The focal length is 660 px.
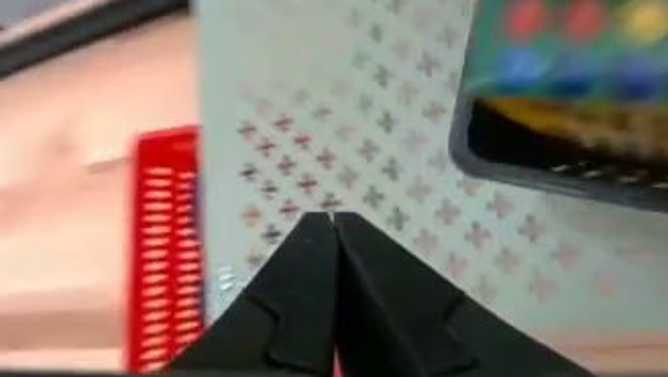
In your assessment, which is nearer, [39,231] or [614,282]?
[614,282]

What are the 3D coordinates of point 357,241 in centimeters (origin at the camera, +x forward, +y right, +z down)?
(9.3, 0.3, 0.7)

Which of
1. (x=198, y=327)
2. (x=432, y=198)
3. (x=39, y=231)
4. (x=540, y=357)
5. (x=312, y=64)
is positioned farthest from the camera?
(x=39, y=231)

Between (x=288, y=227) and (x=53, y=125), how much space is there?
0.342 m

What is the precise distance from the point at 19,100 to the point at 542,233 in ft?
1.537

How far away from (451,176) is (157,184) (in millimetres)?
229

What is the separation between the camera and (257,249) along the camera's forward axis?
0.240m

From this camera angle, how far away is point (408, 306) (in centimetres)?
7.4

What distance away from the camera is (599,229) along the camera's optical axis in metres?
0.189

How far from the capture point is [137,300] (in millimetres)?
378

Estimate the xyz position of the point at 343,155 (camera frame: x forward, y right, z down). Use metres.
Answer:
(0.228, 0.003, -0.011)

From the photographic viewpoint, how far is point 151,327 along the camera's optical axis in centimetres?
38.1

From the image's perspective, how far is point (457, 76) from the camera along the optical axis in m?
0.212

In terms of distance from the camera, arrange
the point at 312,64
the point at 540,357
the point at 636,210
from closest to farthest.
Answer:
the point at 540,357 → the point at 636,210 → the point at 312,64

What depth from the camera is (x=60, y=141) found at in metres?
0.498

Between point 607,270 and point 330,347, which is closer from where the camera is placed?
point 330,347

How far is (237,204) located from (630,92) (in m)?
0.154

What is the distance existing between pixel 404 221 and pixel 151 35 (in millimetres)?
316

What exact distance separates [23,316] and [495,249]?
0.415 metres

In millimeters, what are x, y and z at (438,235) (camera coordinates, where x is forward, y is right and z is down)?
(210, 32, 14)

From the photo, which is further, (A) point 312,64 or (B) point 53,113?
(B) point 53,113

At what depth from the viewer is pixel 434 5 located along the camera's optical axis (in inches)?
8.58

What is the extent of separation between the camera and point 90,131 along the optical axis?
1.580 ft
